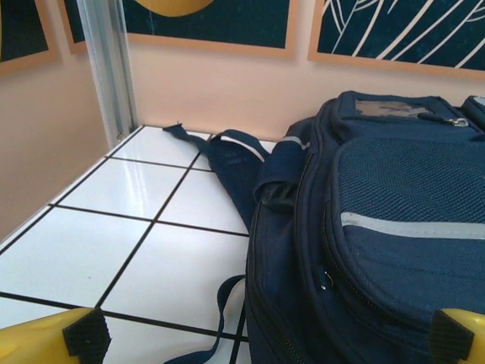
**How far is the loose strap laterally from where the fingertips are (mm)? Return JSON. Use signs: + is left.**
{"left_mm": 36}

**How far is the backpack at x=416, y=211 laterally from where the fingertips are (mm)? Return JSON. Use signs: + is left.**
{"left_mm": -79}

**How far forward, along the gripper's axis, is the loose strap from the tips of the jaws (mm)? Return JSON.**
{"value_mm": 273}

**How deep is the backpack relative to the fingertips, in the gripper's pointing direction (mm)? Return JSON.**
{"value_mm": 87}

